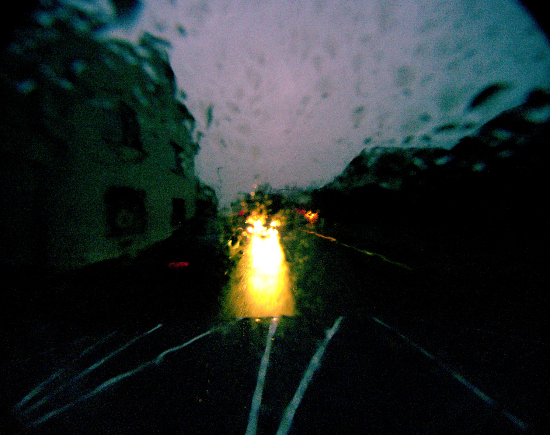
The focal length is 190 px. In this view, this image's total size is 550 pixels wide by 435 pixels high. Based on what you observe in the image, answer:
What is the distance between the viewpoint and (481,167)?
515 cm

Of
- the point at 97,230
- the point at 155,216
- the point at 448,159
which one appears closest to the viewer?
the point at 97,230

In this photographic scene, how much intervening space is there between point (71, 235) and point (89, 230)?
437mm

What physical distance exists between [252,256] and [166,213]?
4.32m

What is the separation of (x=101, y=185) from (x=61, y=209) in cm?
122

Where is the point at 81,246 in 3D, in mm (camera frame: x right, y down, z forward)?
(-4805, 647, 4762)

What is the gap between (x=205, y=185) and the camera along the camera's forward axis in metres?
36.6

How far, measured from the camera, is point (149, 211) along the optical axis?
7.46m

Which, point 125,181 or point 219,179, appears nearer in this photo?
point 125,181

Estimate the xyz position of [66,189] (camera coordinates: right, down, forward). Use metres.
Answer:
(-4.81, -0.70, 4.44)

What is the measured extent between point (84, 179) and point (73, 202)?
642 millimetres

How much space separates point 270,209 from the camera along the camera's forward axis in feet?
175

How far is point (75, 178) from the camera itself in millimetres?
4640

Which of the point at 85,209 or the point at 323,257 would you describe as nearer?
the point at 85,209

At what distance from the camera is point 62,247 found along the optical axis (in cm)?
434

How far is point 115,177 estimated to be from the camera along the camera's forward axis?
5862 mm

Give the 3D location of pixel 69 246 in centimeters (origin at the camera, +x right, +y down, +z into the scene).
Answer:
(-480, 61, 448)

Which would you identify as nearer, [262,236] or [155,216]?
[155,216]

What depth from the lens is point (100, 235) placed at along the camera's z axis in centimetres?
532

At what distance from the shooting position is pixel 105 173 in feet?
18.0

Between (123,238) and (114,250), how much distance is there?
1.60 ft

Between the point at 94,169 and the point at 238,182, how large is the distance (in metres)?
32.4

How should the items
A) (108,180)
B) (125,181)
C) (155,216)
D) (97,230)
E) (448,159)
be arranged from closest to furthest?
(97,230) → (108,180) → (125,181) → (155,216) → (448,159)
